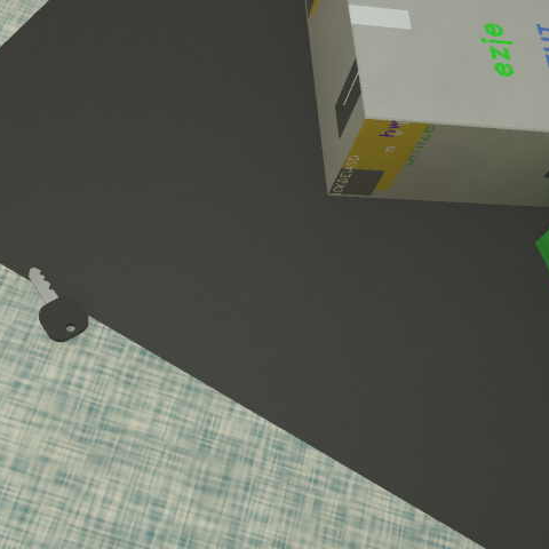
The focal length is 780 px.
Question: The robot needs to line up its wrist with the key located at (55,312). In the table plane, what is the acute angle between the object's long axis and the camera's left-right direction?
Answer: 53 deg.

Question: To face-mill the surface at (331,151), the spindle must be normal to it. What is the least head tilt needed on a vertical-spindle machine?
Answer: 90 deg.

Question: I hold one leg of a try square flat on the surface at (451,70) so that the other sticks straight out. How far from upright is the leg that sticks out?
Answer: 0 deg.

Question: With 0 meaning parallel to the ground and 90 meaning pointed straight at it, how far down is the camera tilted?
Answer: 60 deg.

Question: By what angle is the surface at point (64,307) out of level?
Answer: 0 deg.

